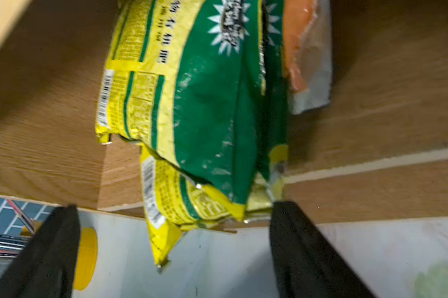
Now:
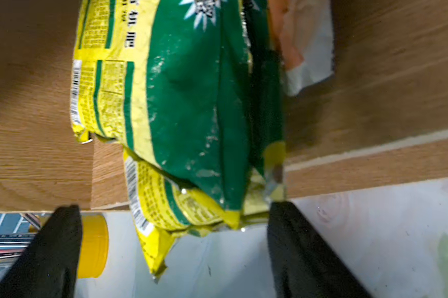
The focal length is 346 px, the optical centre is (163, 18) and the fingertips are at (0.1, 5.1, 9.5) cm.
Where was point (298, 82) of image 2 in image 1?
[301, 104]
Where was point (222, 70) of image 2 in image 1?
[241, 90]
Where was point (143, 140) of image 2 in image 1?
[166, 142]
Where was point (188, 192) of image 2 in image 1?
[201, 188]
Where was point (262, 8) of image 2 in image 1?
[276, 44]
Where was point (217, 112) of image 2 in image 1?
[233, 123]
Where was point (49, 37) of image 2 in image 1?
[77, 47]
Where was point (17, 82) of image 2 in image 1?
[44, 83]
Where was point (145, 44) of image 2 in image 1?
[175, 62]
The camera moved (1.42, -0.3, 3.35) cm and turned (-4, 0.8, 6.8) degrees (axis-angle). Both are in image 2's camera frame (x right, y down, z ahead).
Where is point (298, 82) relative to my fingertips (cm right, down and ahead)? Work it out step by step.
Same point in image 1: (301, 104)
Lens distortion: small, but non-square pixels can throw off triangulation
Estimated depth ≈ 10.7 cm
Right of the camera ≈ 4.2 cm
Down from the camera ≈ 1.8 cm
Offset = (right, down, depth) - fingertips = (4.2, 1.8, 10.7) - (0.1, 5.1, 9.5) = (4.1, -3.3, 1.2) cm
Between the fingers? no
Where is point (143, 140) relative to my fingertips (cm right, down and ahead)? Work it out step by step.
Same point in image 1: (166, 142)
Lens distortion: small
Without the rotation = (166, 142) rotated by (4, -0.8, -6.8) degrees = (174, 114)
Parallax in x = 174 - 143 = 31 px
Pixels from centre = 174 - 163 = 11 px
Depth = (focal length · move right - pixels from centre · move ahead) / parallax = (346 · 1.42 - 11 · 3.35) / 31 = (491.32 - 36.85) / 31 = 454.47 / 31 = 14.7 cm
Right of the camera ≈ -0.8 cm
Down from the camera ≈ 4.8 cm
Offset = (right, down, depth) - fingertips = (-0.8, 4.8, 14.7) - (0.1, 5.1, 9.5) = (-0.9, -0.3, 5.2) cm
Between the fingers? no
